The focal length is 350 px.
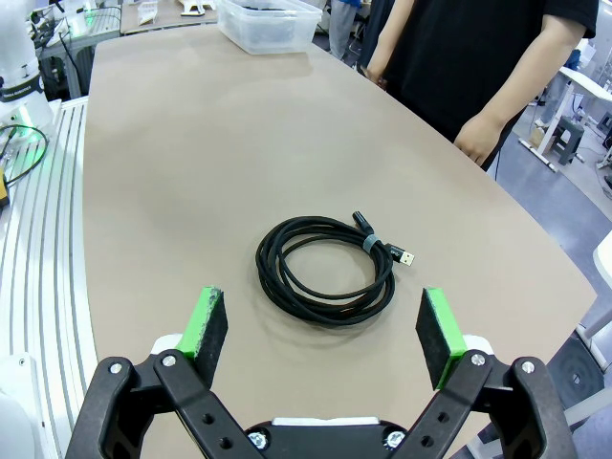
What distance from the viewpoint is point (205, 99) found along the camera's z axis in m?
0.565

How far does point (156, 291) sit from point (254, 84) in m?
0.480

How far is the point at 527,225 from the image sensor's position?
0.453 meters

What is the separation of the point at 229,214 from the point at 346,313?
0.572 feet

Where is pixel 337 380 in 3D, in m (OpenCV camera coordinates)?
(0.026, 0.120, 0.273)

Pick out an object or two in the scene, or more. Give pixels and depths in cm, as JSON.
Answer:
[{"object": "bin", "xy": [269, 23], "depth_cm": 67.8}]

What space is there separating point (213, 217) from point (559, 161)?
3517mm

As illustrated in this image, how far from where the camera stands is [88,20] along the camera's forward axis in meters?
1.517

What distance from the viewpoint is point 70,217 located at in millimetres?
528

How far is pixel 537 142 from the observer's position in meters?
2.675

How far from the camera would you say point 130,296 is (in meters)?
0.295

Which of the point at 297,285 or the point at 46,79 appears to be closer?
the point at 297,285

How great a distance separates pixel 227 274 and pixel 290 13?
65.2cm

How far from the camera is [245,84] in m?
0.622

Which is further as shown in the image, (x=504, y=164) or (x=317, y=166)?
(x=504, y=164)

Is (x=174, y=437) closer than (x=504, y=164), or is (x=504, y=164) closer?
(x=174, y=437)

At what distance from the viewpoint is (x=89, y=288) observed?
0.959ft

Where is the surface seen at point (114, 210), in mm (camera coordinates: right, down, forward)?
(-229, -31, 364)
